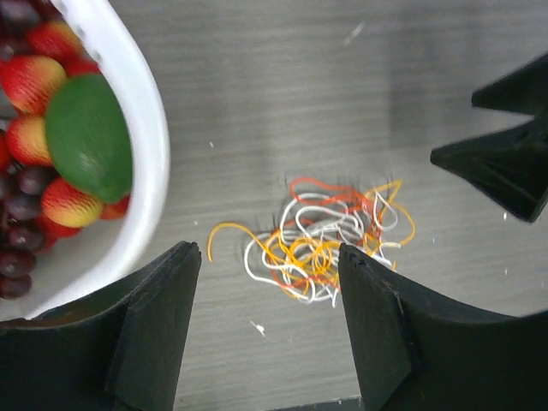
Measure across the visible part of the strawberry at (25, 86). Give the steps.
Actual span ≈ 3.7 cm
Edges: (14, 105), (45, 56)
Apparent span = √((45 - 14)² + (105 - 56)²) = 58 px
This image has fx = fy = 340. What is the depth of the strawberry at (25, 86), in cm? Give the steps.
Depth = focal length × actual span / apparent span = 340 × 3.7 / 58 = 21.7 cm
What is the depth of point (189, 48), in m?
0.282
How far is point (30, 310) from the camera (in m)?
0.217
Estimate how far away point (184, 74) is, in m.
0.285
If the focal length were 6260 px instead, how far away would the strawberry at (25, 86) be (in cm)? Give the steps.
Depth = focal length × actual span / apparent span = 6260 × 3.7 / 58 = 399.3 cm
